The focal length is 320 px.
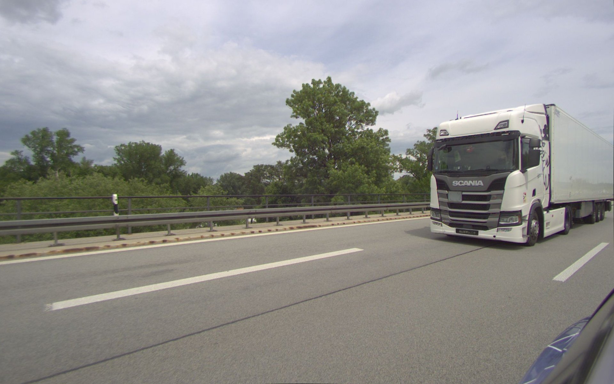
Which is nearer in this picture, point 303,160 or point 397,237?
point 397,237

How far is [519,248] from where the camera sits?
792cm

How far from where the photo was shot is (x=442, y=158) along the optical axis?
10805 millimetres

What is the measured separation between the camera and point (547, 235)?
33.7 feet

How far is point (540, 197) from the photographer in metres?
8.72

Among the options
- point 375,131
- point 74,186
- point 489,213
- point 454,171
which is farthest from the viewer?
point 375,131

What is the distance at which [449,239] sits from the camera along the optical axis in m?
9.22

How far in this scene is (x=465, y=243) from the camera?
8656 millimetres

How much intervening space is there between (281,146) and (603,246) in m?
33.7

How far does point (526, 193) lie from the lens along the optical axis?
317 inches

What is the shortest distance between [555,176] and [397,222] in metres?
5.53

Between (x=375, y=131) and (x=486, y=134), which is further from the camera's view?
(x=375, y=131)

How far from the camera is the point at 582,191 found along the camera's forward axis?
11850mm

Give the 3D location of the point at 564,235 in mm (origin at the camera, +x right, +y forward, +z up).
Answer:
(8420, 10218, -1464)

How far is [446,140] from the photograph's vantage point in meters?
9.44

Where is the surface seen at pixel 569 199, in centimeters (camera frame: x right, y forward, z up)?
(881, 1050, -34)

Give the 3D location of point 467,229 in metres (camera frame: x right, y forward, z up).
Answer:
(4.63, 8.95, -1.11)

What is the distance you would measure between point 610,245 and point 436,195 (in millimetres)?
4486

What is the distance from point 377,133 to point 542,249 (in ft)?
101

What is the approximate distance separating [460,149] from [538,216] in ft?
9.43

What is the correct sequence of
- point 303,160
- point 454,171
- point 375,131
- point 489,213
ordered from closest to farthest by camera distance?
1. point 489,213
2. point 454,171
3. point 303,160
4. point 375,131

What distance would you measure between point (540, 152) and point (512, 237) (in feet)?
7.07

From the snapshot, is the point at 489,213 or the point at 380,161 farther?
the point at 380,161
